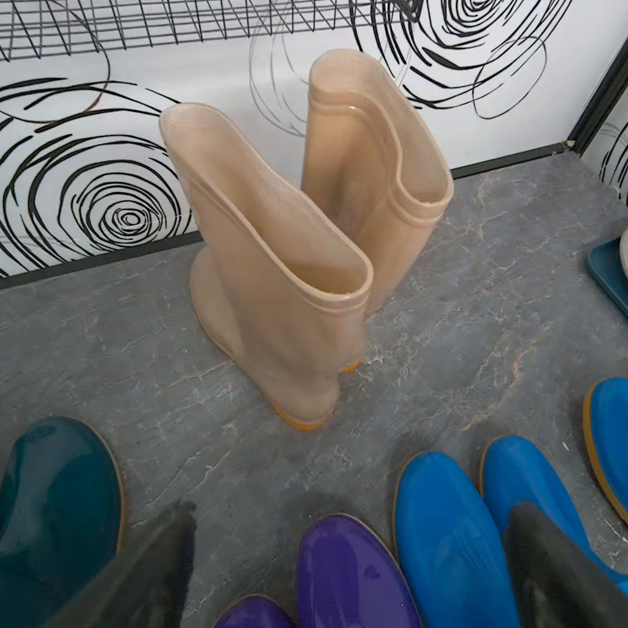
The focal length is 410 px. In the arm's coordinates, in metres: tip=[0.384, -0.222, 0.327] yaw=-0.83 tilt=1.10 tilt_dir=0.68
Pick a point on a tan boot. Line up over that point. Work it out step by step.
Tan boot: pixel (354, 153)
Where the gripper would land: (309, 572)
Gap right in the image ~ 0.012 m
Gap up in the image ~ 0.232 m
Image right, in the arm's axes = (cos(yaw), sin(yaw)) = (cos(-0.83), sin(-0.83)) = (0.675, -0.738)
Image up, in the arm's axes = (-sin(yaw), cos(yaw)) = (0.738, 0.675)
Move = gap right * image right + gap up * image up = 0.012 * (0.675, -0.738) + 0.232 * (0.738, 0.675) = (0.179, 0.148) m
Goal = tip + move = (0.384, -0.222) + (0.179, 0.148) = (0.563, -0.074) m
Length of the move = sqrt(0.179**2 + 0.148**2) = 0.232 m
Already lined up (within 0.02 m)? 0.232 >= 0.02, so no
